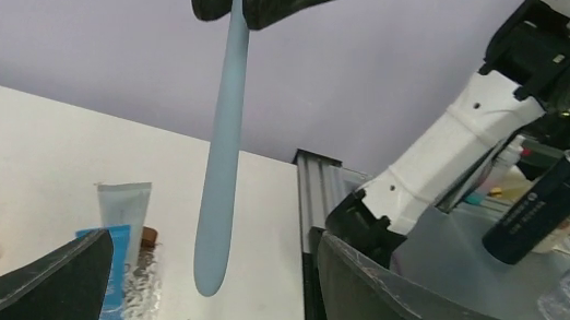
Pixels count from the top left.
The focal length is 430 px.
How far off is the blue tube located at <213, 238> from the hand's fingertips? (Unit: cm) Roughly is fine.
About 3 cm straight-line.

